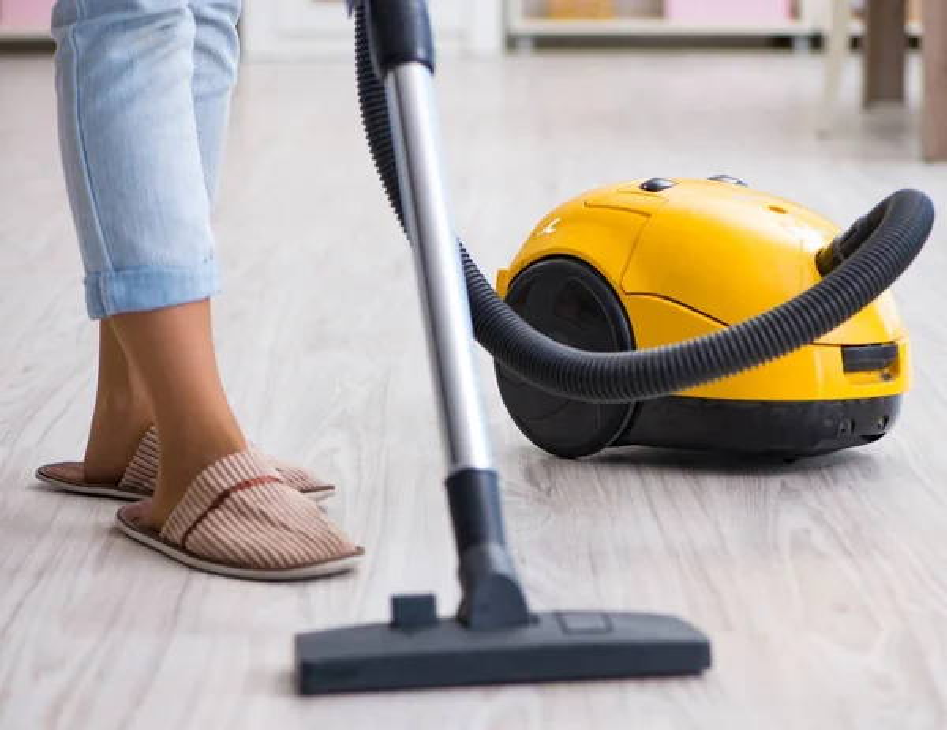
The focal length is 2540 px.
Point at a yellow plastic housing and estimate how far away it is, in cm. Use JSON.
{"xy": [718, 279], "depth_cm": 206.8}
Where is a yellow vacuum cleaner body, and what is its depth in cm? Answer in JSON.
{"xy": [685, 297], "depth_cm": 207.6}
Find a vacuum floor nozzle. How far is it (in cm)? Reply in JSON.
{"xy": [497, 653], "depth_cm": 164.7}
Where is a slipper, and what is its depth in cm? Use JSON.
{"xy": [149, 476], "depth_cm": 207.3}
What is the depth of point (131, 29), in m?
1.868
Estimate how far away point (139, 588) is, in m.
1.863
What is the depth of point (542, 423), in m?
2.178
